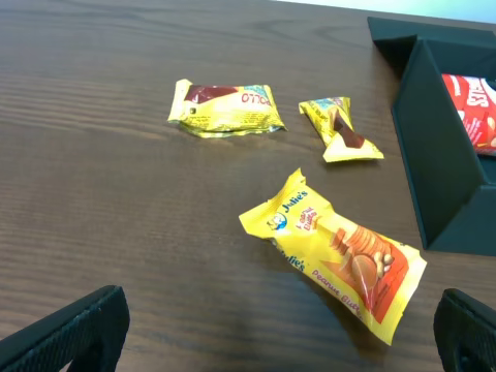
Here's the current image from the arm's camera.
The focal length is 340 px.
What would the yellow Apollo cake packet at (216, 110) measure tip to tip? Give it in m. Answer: 0.097 metres.
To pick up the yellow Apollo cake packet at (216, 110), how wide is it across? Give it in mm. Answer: 47 millimetres.
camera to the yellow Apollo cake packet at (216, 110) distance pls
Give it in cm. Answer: 29.9 centimetres.
